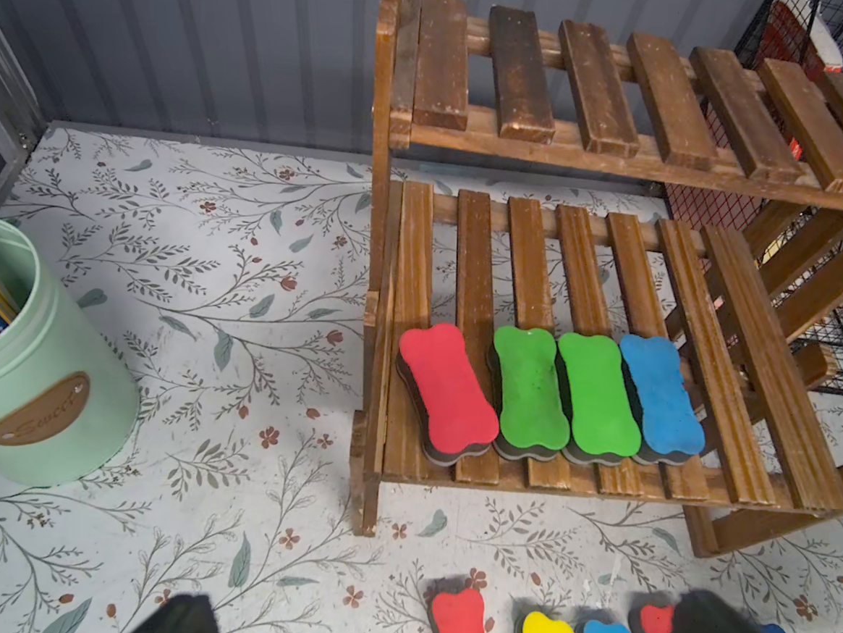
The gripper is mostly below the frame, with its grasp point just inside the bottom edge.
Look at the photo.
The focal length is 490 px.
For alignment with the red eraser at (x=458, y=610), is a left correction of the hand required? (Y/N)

N.

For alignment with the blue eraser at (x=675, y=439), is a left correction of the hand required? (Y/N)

N.

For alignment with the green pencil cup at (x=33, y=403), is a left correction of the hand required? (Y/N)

Y.

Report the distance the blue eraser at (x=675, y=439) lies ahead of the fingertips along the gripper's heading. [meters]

0.153

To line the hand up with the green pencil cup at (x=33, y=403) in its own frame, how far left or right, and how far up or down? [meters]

left 0.239, then down 0.073

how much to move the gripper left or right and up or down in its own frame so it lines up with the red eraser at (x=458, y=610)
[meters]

right 0.016, then down 0.224

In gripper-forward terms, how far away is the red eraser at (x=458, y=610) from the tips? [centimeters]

16.2

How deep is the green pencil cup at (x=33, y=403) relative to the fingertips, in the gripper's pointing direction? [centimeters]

18.0

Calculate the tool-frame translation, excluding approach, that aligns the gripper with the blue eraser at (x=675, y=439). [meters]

right 0.131, then down 0.077

